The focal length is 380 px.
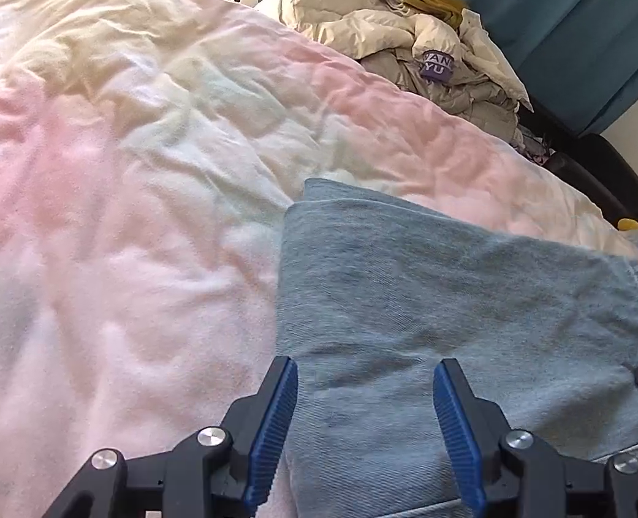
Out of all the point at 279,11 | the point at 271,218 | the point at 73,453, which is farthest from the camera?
the point at 279,11

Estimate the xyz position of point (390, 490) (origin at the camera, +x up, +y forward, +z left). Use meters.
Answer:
(-0.086, 0.118, -0.024)

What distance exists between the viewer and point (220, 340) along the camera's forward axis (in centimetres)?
18.1

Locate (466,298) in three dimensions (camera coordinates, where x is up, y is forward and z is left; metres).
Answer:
(-0.023, 0.204, -0.085)

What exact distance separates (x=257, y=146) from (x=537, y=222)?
0.38 metres

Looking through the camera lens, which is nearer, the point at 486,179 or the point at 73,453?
the point at 73,453

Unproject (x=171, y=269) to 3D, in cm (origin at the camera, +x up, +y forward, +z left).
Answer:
(-0.5, 19.0, 7.9)

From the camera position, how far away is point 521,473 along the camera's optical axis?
6.1cm

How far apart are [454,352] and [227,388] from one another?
11.4 cm

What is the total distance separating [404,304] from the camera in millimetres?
191

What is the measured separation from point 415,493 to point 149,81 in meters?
0.32

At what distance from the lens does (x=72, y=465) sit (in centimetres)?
11.0

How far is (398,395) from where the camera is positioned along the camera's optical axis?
0.508ft

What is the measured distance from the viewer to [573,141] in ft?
4.96

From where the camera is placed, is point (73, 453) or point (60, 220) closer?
point (73, 453)

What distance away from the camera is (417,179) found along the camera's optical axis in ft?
1.22

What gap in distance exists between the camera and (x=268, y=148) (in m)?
0.29

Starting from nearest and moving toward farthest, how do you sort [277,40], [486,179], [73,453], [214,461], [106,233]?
[214,461] < [73,453] < [106,233] < [277,40] < [486,179]

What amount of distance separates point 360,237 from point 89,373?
158 mm

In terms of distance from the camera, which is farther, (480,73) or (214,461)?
(480,73)

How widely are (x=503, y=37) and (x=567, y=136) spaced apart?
2.063 ft

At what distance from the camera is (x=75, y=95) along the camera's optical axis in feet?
0.69

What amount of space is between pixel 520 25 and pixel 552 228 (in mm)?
1224
